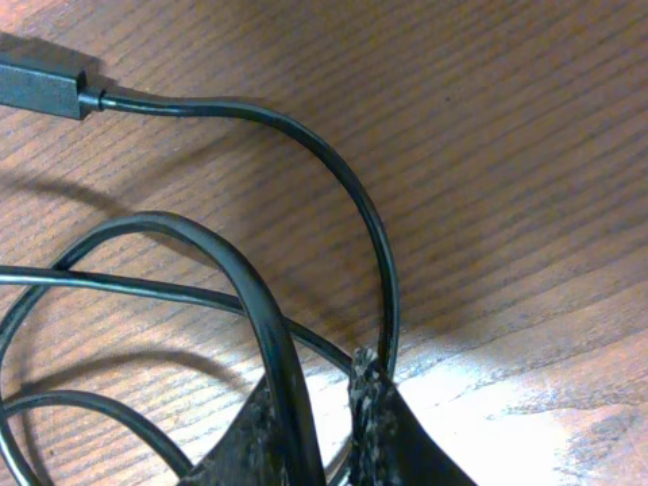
How much more forward travel do the fingers need to be level with the black USB plug? -> 62 millimetres
From the jaws, how far left or right is the black USB plug? -> 85 millimetres left
